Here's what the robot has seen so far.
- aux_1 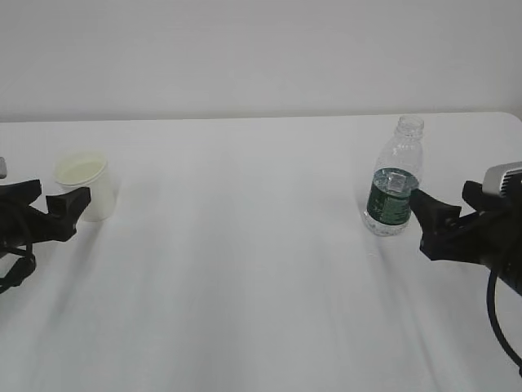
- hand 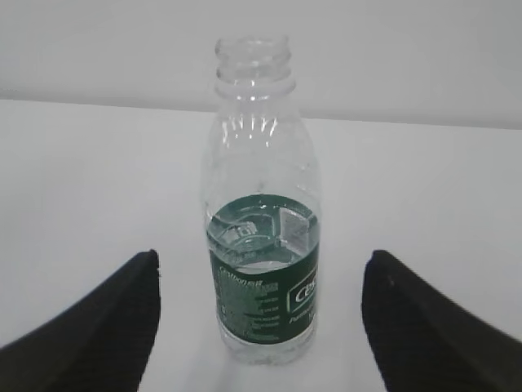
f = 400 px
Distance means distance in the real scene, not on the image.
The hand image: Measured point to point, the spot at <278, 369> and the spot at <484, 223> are 0.20 m apart.
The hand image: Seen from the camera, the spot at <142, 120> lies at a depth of 0.49 m.
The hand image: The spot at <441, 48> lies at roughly 0.42 m from the camera.
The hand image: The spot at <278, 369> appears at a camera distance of 0.23 m.
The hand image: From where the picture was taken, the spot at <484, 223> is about 0.32 m away.
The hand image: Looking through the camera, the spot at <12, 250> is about 0.32 m away.
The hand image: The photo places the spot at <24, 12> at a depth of 0.50 m.
